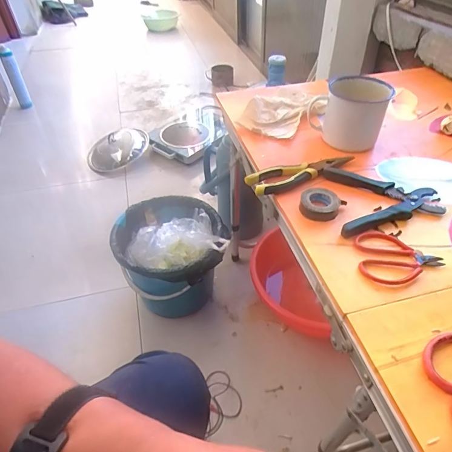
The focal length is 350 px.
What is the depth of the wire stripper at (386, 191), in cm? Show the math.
Edge pixels: (321, 171), (445, 211)
Actual span across the view ≈ 18.9 cm
Span in the image = √((445 − 321)² + (211 − 171)²) = 130 px
Depth = focal length × actual span ÷ span in the image = 350 × 18.9 ÷ 130 = 50.9 cm
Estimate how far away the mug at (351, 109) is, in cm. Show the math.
Edge pixels: (365, 75), (336, 149)
Actual span across the view ≈ 14.1 cm
Span in the image = √((365 − 336)² + (149 − 75)²) = 79 px
Depth = focal length × actual span ÷ span in the image = 350 × 14.1 ÷ 79 = 62.5 cm
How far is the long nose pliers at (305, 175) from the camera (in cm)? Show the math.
Edge pixels: (247, 185), (353, 158)
Actual span across the view ≈ 17.4 cm
Span in the image = √((353 − 247)² + (185 − 158)²) = 109 px
Depth = focal length × actual span ÷ span in the image = 350 × 17.4 ÷ 109 = 55.9 cm
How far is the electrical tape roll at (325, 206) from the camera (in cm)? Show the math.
Edge pixels: (299, 204), (346, 204)
Actual span across the view ≈ 6.9 cm
Span in the image = 346 − 299 = 47 px
Depth = focal length × actual span ÷ span in the image = 350 × 6.9 ÷ 47 = 51.4 cm
